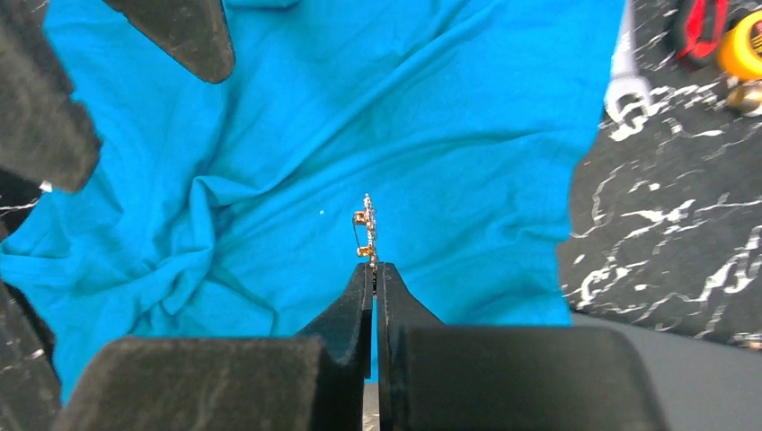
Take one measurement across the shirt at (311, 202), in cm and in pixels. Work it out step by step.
Physical size ≈ 45.7 cm
Endpoints: (39, 202), (568, 202)
Apparent size = 568 - 39 = 529 px
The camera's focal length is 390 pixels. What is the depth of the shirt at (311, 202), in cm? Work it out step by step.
Depth = focal length * physical size / apparent size = 390 * 45.7 / 529 = 33.7 cm
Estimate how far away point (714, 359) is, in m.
0.292
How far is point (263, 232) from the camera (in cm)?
33.7
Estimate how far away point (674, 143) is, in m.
0.347
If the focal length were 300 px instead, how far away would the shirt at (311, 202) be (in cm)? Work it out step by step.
Depth = focal length * physical size / apparent size = 300 * 45.7 / 529 = 25.9 cm
